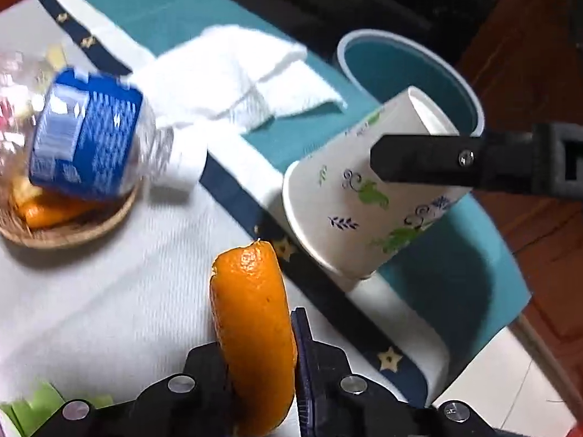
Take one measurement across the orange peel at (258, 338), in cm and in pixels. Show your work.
Physical size ≈ 1.8 cm
Edges: (220, 346), (293, 332)
Size in pixels = √((293 − 220)² + (346 − 332)²) = 74 px
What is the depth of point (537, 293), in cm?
61.8
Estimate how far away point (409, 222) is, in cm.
13.6
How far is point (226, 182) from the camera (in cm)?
21.3
